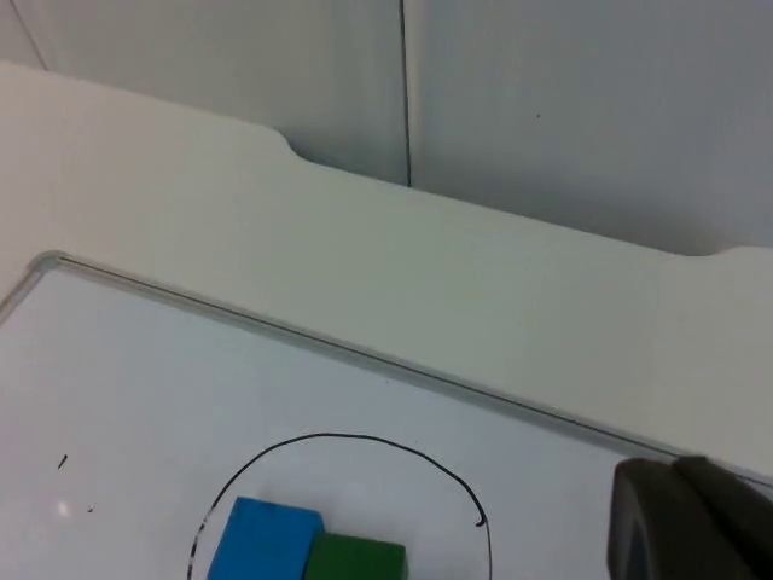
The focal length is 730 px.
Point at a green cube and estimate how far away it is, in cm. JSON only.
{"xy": [339, 556], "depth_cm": 39.5}
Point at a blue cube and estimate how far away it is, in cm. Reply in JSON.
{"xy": [267, 538], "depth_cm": 40.4}
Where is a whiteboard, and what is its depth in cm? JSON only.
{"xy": [157, 395], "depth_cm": 52.6}
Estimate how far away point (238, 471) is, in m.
0.487
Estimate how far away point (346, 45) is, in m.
0.586
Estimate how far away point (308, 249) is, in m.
0.606
